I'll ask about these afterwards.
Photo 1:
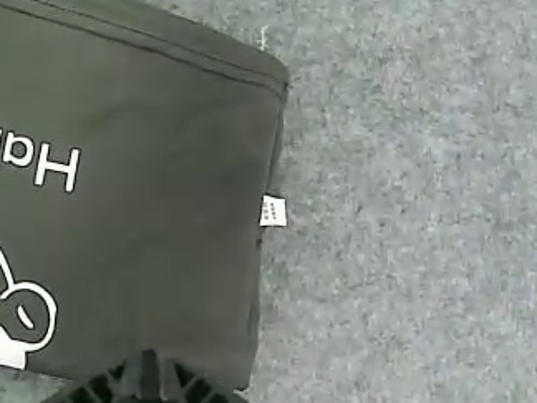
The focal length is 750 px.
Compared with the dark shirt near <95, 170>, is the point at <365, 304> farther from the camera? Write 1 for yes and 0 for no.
1
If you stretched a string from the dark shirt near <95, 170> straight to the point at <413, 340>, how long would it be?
approx 19.0 centimetres
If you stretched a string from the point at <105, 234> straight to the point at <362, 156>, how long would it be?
They're about 15.3 centimetres apart.
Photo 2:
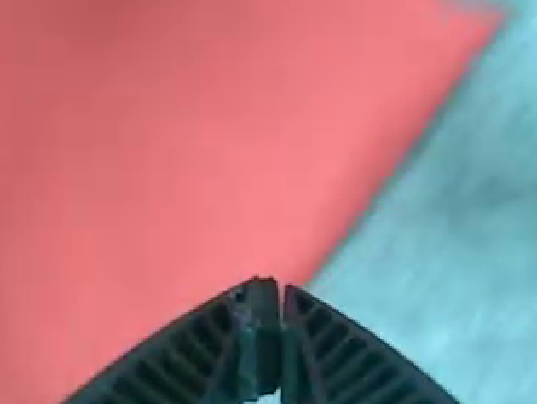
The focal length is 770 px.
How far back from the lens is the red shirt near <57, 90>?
That's 18.2 centimetres.
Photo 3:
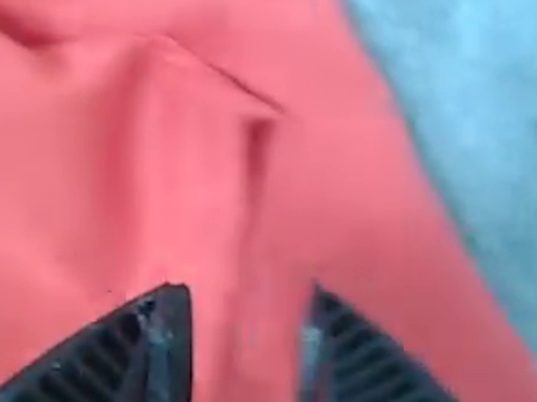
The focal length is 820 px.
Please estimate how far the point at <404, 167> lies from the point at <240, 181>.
They're about 4.0 centimetres apart.
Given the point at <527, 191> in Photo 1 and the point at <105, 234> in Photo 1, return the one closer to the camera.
The point at <105, 234> in Photo 1 is nearer.
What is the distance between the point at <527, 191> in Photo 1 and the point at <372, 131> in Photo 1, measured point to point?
10.7 centimetres or so.
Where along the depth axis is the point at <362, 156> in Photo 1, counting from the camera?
Approximately 40.8 centimetres.
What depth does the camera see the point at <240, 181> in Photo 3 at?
19.0 centimetres, roughly.
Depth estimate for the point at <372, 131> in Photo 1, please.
About 41.4 centimetres from the camera.
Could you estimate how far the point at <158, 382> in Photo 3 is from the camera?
Estimated at 11.9 centimetres.
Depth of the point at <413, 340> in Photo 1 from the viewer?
That's 39.8 centimetres.
